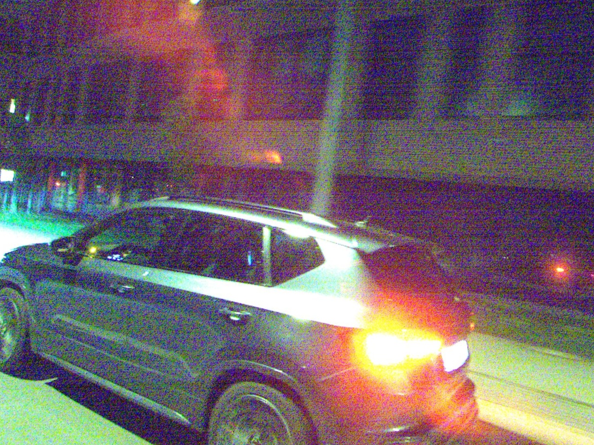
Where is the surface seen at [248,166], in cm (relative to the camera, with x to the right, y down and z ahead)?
(-184, -205, 1743)

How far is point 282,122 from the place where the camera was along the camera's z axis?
15.1 m

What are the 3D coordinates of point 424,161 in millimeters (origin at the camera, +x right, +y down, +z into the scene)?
(3448, -1575, 12337)

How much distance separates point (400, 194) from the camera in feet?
50.4

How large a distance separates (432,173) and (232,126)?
752 centimetres

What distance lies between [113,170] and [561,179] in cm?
2161

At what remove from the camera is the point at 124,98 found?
2146 centimetres

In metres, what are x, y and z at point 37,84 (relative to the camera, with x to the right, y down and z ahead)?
(-15.48, -7.92, 27.44)

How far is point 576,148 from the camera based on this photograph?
10.5 meters

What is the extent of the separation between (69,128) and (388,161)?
1848cm

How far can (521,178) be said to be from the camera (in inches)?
435

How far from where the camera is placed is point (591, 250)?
1190 centimetres

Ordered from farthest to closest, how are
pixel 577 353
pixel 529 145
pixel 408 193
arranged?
pixel 408 193 > pixel 529 145 > pixel 577 353

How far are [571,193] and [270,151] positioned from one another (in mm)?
8888

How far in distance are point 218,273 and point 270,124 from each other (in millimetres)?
12816

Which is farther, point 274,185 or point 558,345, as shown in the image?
point 274,185

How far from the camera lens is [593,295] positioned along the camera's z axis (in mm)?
11797

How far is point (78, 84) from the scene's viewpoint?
24112 millimetres

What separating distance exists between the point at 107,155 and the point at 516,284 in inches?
702

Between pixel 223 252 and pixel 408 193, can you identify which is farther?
pixel 408 193

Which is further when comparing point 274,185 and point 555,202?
point 274,185

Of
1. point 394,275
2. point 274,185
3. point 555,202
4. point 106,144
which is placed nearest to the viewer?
point 394,275

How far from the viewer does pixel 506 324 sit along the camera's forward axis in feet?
26.9
